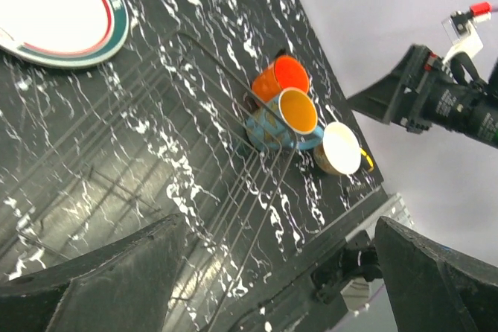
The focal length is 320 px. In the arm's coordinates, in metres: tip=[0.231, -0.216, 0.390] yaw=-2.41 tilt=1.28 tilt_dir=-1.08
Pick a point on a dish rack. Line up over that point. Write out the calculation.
Dish rack: pixel (154, 158)
Spot straight below the gripper: (109, 263)
Error right in the image ≈ 0.039 m
Error up in the image ≈ 0.162 m
Image right, in the arm's axes = (cos(yaw), sin(yaw)) = (cos(-2.41), sin(-2.41)) = (-0.744, -0.668)
Image up, in the arm's axes = (-sin(yaw), cos(yaw)) = (0.668, -0.744)
Move = error right × image right + error up × image up = 0.039 × (-0.744, -0.668) + 0.162 × (0.668, -0.744) = (0.079, -0.147) m
Target = tip + move = (0.231, -0.216) + (0.079, -0.147) = (0.310, -0.363) m
Length of the move = √(0.079² + (-0.147)²) = 0.167 m
Lined up before moving (within 0.02 m)? 0.167 ≥ 0.02, so no
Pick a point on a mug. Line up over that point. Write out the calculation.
Mug: pixel (270, 135)
Spot straight below the gripper: (109, 263)
Error right in the image ≈ 0.214 m
Error up in the image ≈ 0.227 m
Image right, in the arm's axes = (cos(yaw), sin(yaw)) = (cos(-2.41), sin(-2.41)) = (-0.744, -0.668)
Image up, in the arm's axes = (-sin(yaw), cos(yaw)) = (0.668, -0.744)
Move = error right × image right + error up × image up = 0.214 × (-0.744, -0.668) + 0.227 × (0.668, -0.744) = (-0.008, -0.312) m
Target = tip + move = (0.231, -0.216) + (-0.008, -0.312) = (0.223, -0.528) m
Length of the move = √((-0.008)² + (-0.312)²) = 0.312 m
Lined up before moving (within 0.02 m)? 0.312 ≥ 0.02, so no
